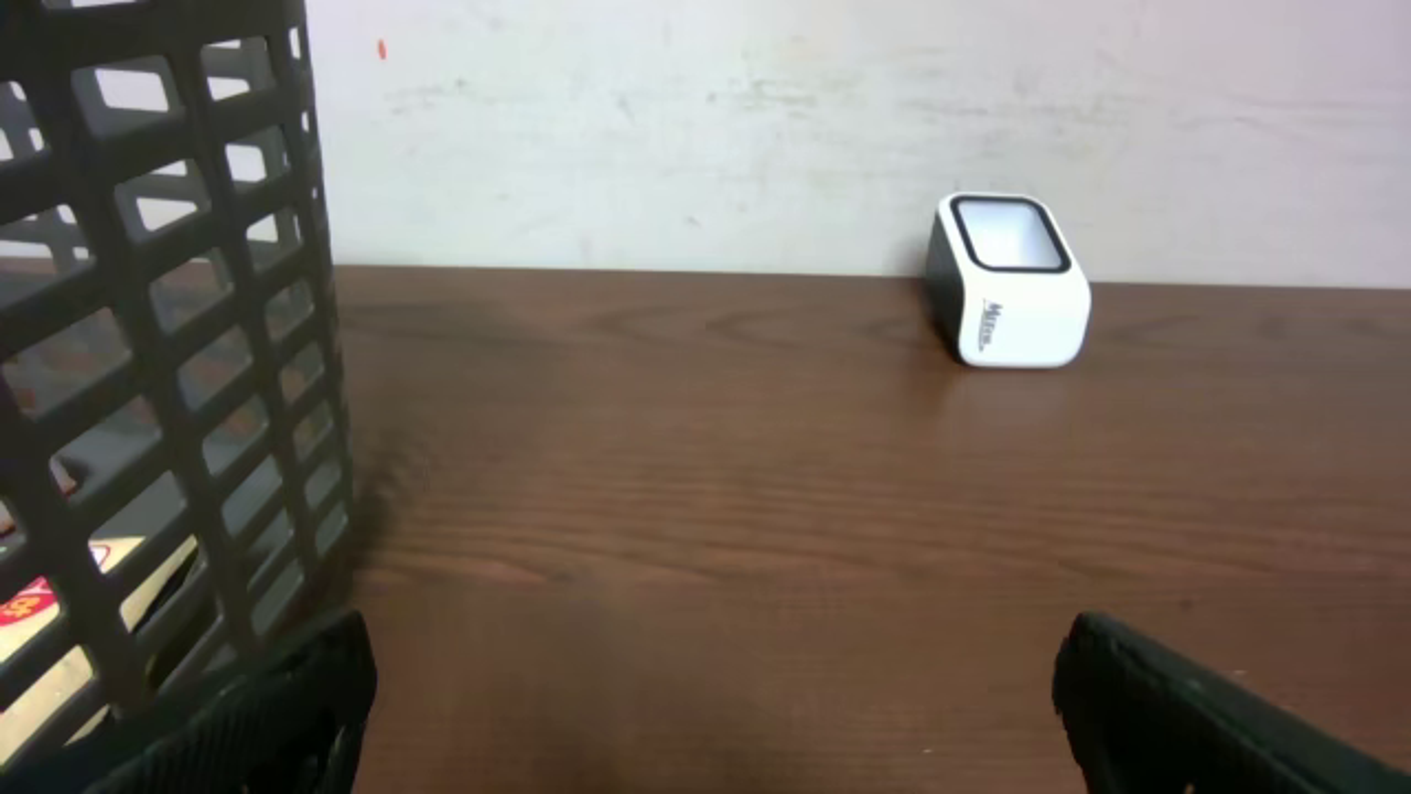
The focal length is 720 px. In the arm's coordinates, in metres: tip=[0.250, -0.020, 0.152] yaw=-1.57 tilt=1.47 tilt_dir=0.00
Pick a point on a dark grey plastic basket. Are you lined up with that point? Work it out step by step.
Dark grey plastic basket: pixel (173, 367)
Spot straight below the gripper: below the image
Gap right in the image: about -0.127 m
Gap up in the image: about 0.083 m
Image right, in the arm's axes = (cos(yaw), sin(yaw)) = (cos(-1.57), sin(-1.57)) = (0.001, -1.000)
Image up, in the arm's axes = (-sin(yaw), cos(yaw)) = (1.000, 0.001)
Move = gap right * image right + gap up * image up = -0.127 * (0.001, -1.000) + 0.083 * (1.000, 0.001) = (0.083, 0.127) m
Target = tip + move = (0.250, -0.020) + (0.083, 0.127) = (0.333, 0.107) m
Distance to move = sqrt(0.083^2 + 0.127^2) = 0.152 m
Lined up (within 0.02 m)? 0.152 >= 0.02, so no
